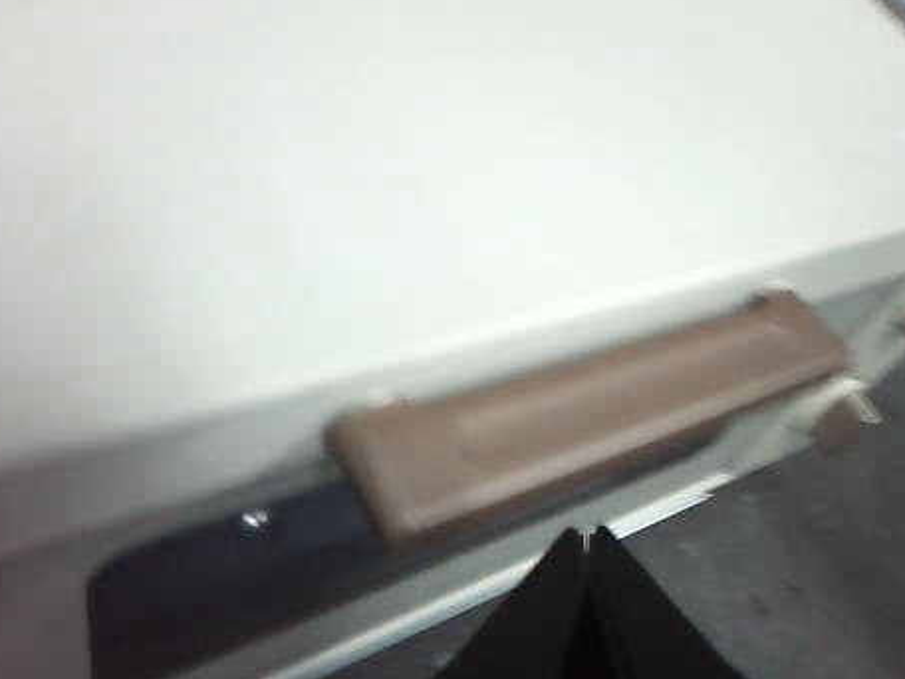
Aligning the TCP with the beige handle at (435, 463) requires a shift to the left.
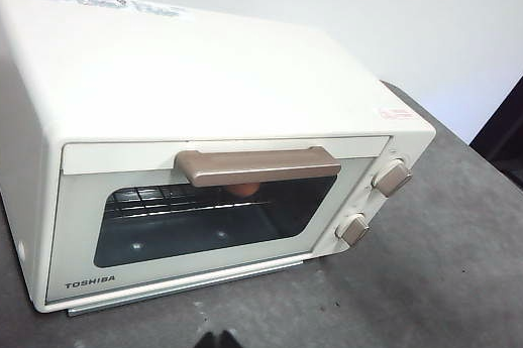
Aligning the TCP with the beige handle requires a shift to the right.
